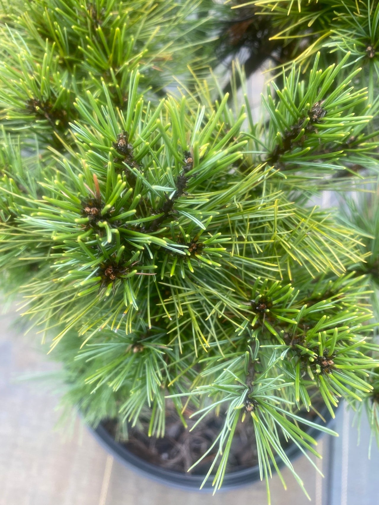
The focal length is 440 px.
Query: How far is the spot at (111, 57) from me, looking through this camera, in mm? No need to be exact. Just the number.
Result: 248
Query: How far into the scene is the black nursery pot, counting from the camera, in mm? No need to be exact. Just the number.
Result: 374
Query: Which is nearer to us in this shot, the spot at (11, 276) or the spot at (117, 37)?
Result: spot at (117, 37)
